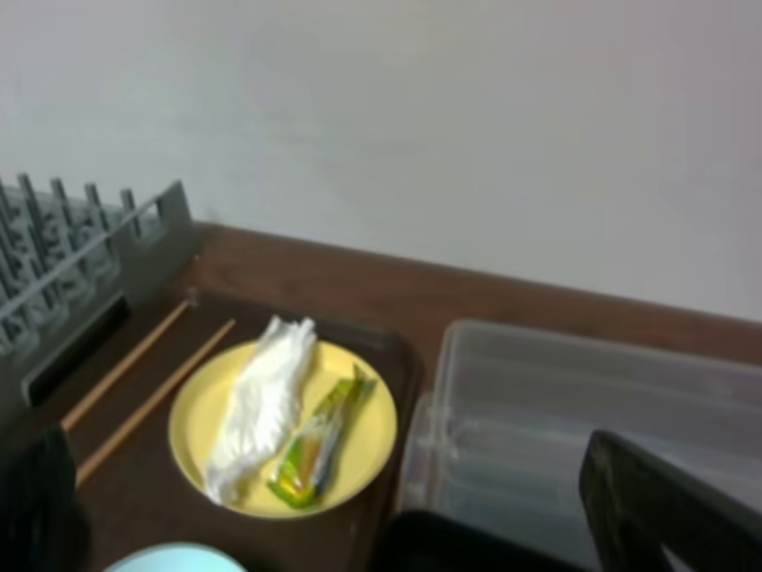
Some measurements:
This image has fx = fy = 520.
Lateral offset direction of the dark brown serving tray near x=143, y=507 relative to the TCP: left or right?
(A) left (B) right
(A) left
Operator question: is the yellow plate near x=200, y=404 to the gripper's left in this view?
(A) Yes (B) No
(A) Yes
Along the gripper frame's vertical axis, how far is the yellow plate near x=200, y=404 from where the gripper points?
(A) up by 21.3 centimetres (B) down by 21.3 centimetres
(B) down by 21.3 centimetres
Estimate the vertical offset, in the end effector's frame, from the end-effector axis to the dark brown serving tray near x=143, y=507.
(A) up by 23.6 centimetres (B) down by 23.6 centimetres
(B) down by 23.6 centimetres
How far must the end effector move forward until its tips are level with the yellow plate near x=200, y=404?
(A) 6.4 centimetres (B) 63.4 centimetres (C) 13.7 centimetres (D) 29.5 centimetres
(D) 29.5 centimetres
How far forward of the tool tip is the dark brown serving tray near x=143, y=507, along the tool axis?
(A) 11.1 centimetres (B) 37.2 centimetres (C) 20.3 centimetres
(C) 20.3 centimetres
